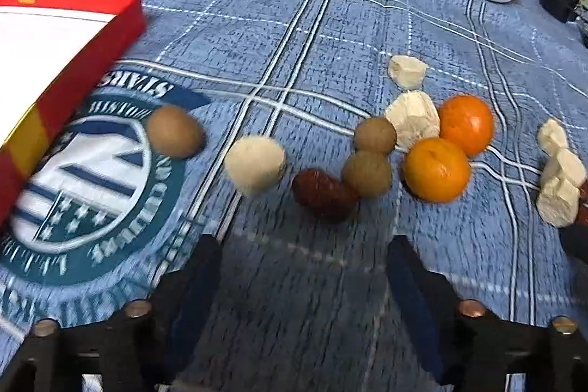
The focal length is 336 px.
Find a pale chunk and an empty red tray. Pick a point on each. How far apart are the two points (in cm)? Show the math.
Pale chunk: at (254, 163), depth ≈ 14.1 cm
Empty red tray: at (88, 75), depth ≈ 16.0 cm
Difference in the image plane ≈ 11.2 cm
Depth difference = 16.0 - 14.1 = 1.9 cm
Straight-line distance = √(difference in the image plane² + depth difference²) = √(11.2² + 1.9²) = 11.4 cm
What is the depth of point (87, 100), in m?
0.166
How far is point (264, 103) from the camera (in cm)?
17.6
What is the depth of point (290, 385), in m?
0.101
